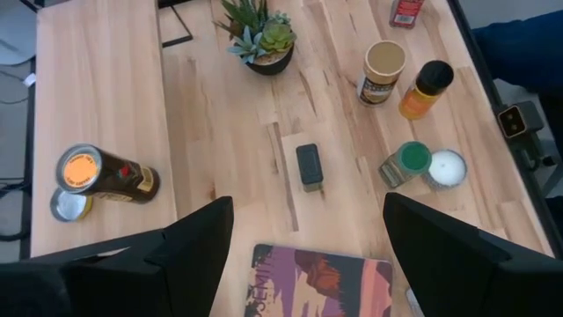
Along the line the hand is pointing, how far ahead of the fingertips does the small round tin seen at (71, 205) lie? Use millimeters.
217

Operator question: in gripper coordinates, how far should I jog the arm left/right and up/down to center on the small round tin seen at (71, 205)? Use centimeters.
left: 27.8, then down: 11.8

